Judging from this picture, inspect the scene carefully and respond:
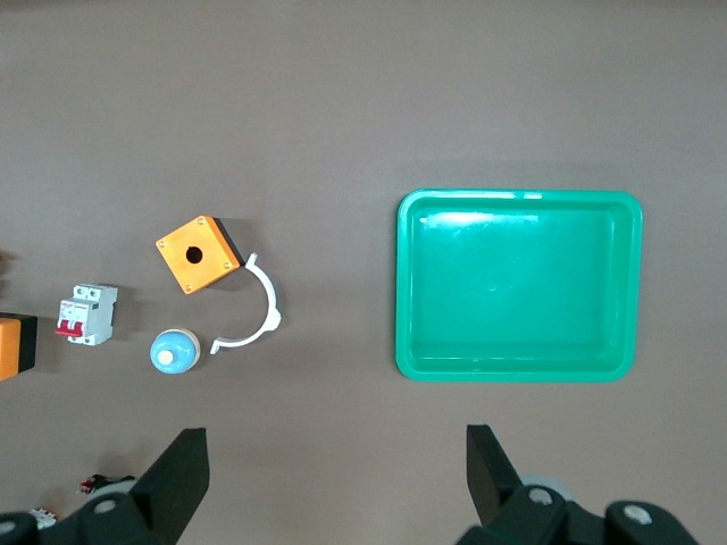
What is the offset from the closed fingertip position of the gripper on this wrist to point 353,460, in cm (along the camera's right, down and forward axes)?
(-0.7, 21.4, 48.1)

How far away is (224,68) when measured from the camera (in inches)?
23.36

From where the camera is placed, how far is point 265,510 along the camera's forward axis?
2.136 ft

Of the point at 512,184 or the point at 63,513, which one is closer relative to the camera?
the point at 512,184

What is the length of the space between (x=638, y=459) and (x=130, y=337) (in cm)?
76.6

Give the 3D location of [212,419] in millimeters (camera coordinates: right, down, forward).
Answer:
(-223, 212, 638)

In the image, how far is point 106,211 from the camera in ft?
2.00

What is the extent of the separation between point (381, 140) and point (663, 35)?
1.343ft

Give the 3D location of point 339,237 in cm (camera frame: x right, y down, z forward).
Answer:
(-3.8, -5.1, 61.5)

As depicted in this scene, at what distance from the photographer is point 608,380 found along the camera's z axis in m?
0.61

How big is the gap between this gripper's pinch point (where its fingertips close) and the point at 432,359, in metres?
0.48

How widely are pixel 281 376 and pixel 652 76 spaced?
26.17 inches

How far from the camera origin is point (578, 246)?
2.023 ft

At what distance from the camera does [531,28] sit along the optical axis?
0.59 m

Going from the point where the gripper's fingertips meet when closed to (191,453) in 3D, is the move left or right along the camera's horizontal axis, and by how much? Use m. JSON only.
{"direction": "left", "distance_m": 0.043}

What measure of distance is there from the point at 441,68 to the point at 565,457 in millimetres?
585

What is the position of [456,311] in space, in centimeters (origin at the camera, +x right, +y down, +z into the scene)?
(12.7, 5.3, 62.4)

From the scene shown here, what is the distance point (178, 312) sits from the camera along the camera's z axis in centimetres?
62.3

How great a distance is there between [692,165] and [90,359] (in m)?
0.90

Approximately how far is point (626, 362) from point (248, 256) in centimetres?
54.7

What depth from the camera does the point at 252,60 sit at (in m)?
0.59

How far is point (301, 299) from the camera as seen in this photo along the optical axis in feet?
2.04

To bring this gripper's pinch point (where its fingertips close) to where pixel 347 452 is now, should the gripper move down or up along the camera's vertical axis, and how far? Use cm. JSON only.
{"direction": "down", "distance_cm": 20.2}

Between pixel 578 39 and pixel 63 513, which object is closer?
pixel 578 39
